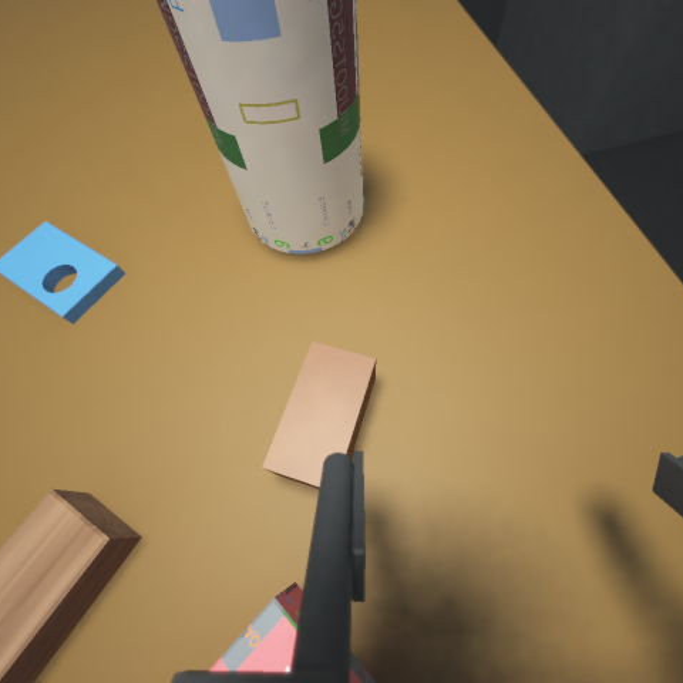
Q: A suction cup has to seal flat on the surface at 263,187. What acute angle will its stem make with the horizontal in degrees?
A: About 0°.
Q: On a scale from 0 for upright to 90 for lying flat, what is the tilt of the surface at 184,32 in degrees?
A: About 1°.
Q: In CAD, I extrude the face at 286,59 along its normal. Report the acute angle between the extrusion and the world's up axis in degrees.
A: About 90°.
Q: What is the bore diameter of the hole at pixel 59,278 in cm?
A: About 1.8 centimeters.
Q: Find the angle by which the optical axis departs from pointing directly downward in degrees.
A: About 26°.
